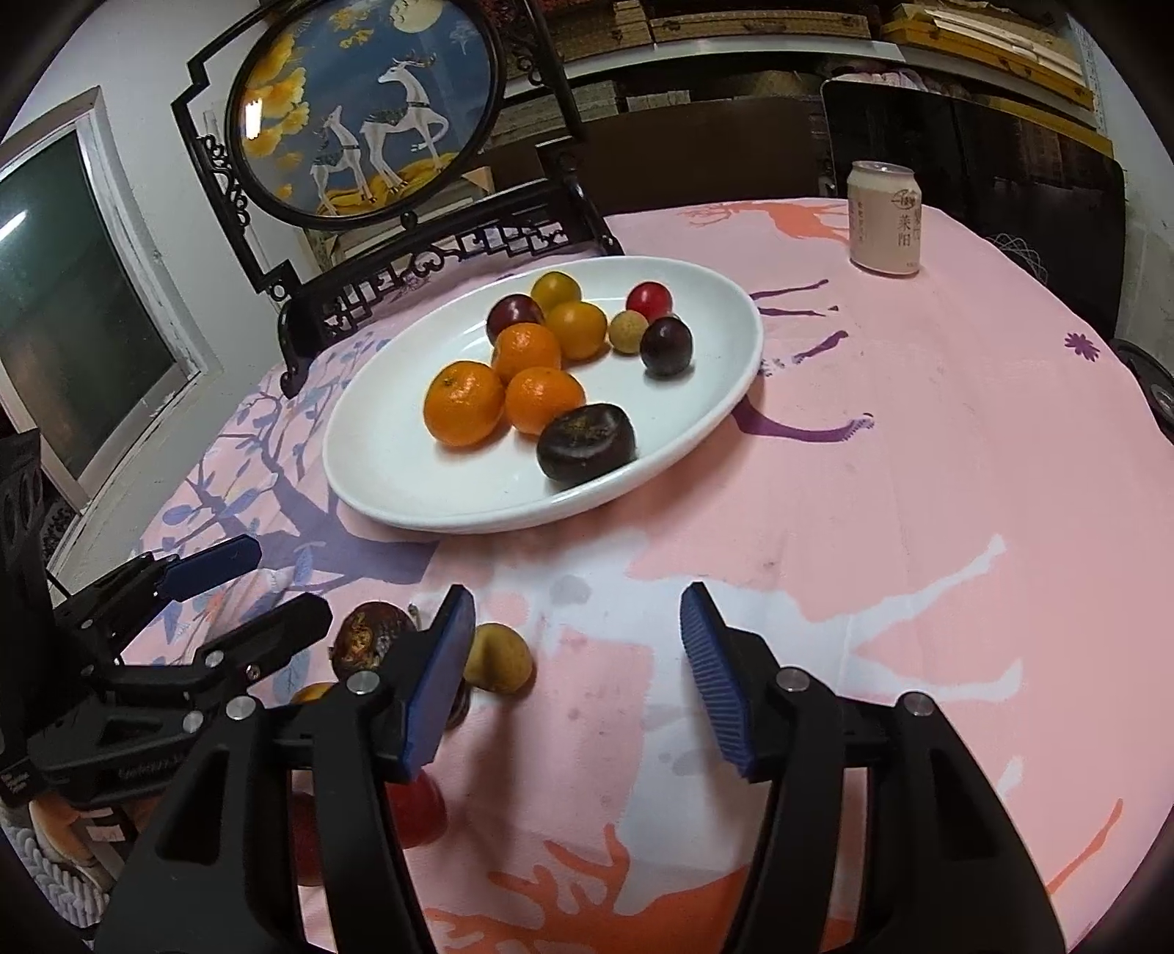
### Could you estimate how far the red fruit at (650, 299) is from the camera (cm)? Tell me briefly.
The red fruit at (650, 299) sits 25.7 centimeters from the camera.

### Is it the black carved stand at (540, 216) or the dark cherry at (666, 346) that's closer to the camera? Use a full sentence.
Of the two, the black carved stand at (540, 216) and the dark cherry at (666, 346), the one nearest the camera is the dark cherry.

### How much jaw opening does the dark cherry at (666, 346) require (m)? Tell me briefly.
The dark cherry at (666, 346) is approximately 0.027 meters in width.

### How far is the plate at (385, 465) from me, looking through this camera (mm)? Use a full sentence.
Relative to the camera, the plate at (385, 465) sits at a depth of 239 millimeters.

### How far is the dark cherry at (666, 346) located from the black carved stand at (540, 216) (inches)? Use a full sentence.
A string stretched from the dark cherry at (666, 346) to the black carved stand at (540, 216) would measure 12.3 inches.

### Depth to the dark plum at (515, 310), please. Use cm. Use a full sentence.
Seen from the camera, the dark plum at (515, 310) lies at a depth of 26.7 centimeters.

